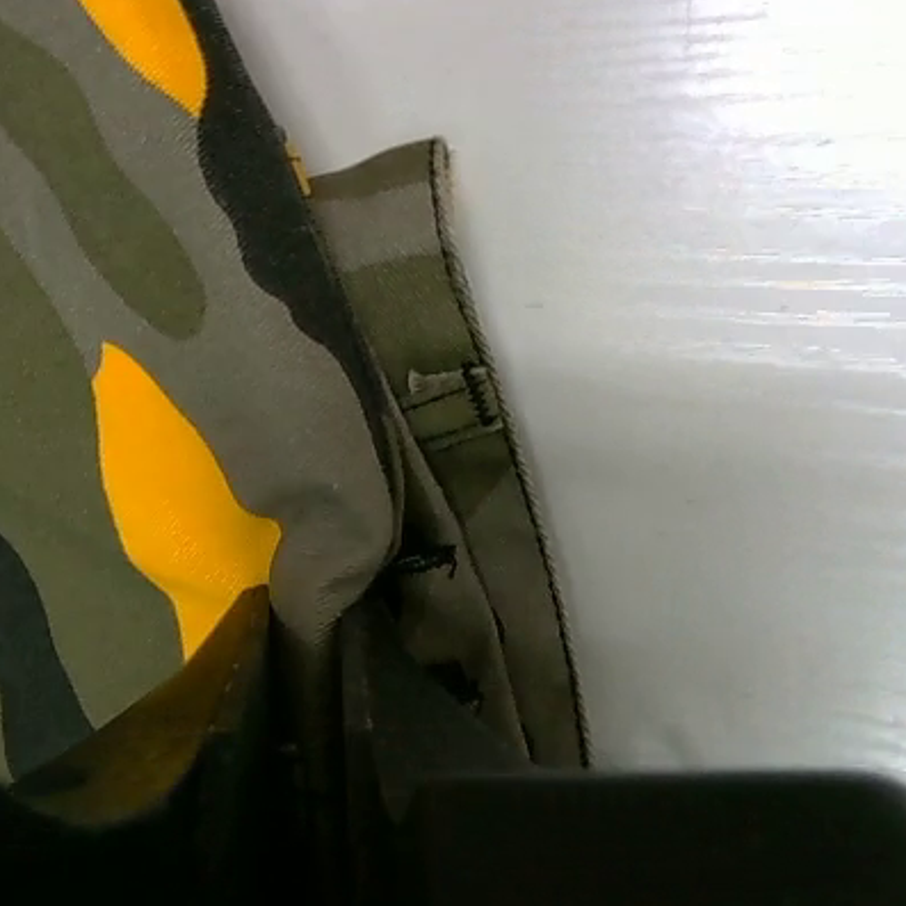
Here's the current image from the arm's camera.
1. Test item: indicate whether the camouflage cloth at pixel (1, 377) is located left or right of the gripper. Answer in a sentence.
The camouflage cloth at pixel (1, 377) is positioned to the gripper's left.
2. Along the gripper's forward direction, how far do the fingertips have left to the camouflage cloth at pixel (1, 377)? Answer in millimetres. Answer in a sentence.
The remaining forward travel before the fingers are even with the camouflage cloth at pixel (1, 377) is 41 mm.
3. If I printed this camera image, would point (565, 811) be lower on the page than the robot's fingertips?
Yes.
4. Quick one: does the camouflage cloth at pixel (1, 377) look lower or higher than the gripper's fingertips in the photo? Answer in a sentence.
In the photo, the camouflage cloth at pixel (1, 377) appears higher than the gripper's fingertips.
